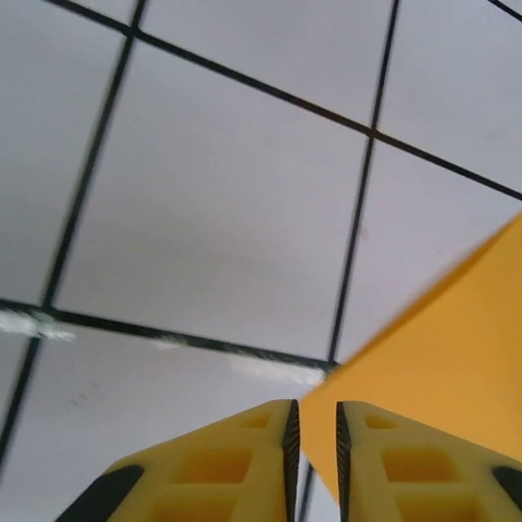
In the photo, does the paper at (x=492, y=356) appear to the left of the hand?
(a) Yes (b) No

(b) No

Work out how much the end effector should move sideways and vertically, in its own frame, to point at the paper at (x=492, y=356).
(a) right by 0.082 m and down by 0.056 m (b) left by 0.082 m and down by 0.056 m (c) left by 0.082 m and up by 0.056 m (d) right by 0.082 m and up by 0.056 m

(a) right by 0.082 m and down by 0.056 m

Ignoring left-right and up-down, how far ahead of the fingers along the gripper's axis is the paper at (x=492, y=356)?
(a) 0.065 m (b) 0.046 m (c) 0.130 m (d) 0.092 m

(d) 0.092 m

